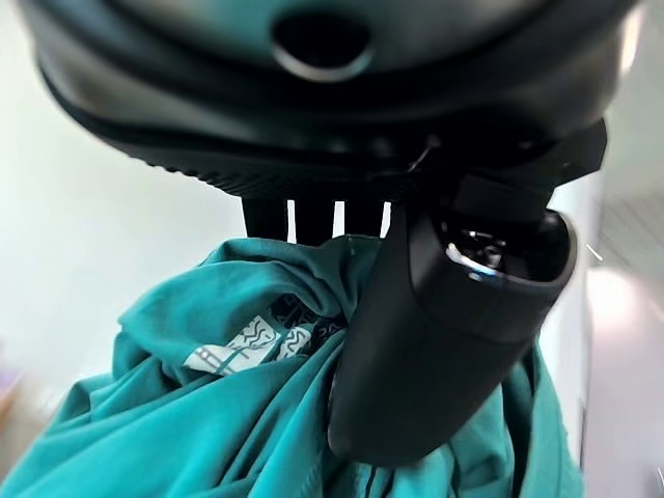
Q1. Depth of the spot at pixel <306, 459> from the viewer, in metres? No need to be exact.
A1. 0.09 metres

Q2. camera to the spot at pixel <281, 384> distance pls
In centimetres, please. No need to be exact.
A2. 9 centimetres

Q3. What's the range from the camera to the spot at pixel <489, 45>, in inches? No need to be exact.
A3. 2 inches

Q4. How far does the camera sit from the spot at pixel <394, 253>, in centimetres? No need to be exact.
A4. 7 centimetres

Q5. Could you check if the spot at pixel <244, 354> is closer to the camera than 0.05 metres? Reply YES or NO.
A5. NO

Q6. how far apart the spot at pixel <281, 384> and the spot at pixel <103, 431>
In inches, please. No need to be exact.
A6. 2 inches

